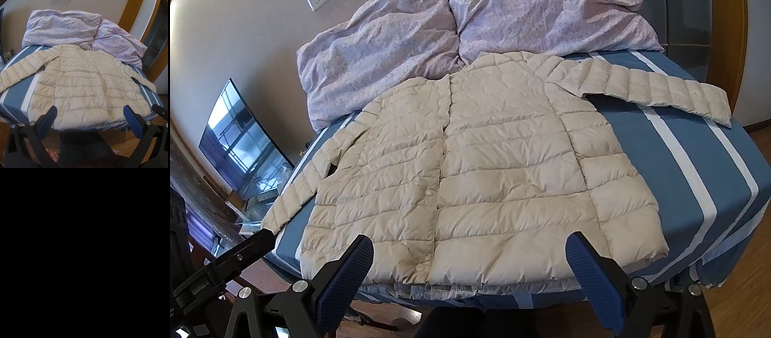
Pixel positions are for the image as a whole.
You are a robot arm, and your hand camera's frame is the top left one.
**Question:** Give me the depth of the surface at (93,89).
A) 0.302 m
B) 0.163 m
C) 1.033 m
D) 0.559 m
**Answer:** A

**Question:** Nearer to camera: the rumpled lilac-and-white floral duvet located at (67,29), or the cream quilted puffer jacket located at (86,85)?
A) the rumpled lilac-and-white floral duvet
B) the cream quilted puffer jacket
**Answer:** B

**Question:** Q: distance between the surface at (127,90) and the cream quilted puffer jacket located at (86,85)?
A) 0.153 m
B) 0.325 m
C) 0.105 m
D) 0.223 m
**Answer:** D

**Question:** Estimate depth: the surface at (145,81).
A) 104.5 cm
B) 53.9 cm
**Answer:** B

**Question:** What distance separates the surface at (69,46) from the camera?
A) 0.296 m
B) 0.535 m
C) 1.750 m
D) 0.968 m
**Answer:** B

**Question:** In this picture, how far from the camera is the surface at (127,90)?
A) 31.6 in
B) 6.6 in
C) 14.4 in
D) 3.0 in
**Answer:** C

